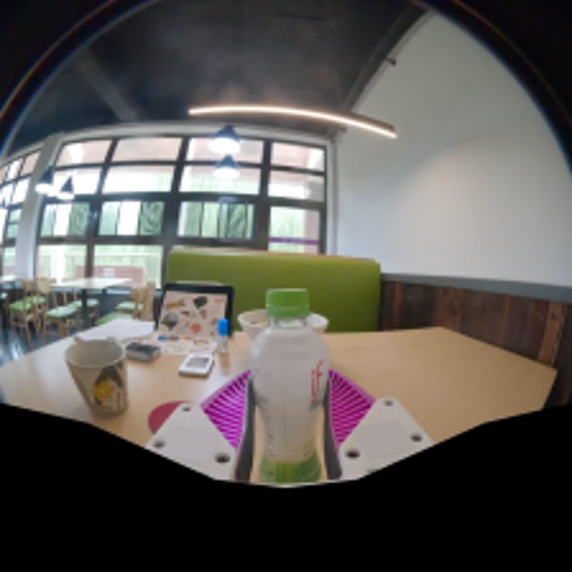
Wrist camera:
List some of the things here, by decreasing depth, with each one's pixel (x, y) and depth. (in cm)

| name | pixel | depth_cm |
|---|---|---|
| black pendant lamp | [225, 169] | 212.1 |
| wooden chair | [141, 297] | 166.2 |
| black pendant lamp | [225, 141] | 164.3 |
| green bench | [340, 289] | 128.5 |
| tablet with stickers | [192, 310] | 63.5 |
| white paper | [123, 330] | 53.6 |
| white bowl | [254, 323] | 52.5 |
| white paper | [169, 346] | 49.3 |
| white smartphone | [192, 363] | 40.4 |
| red round coaster | [159, 414] | 22.7 |

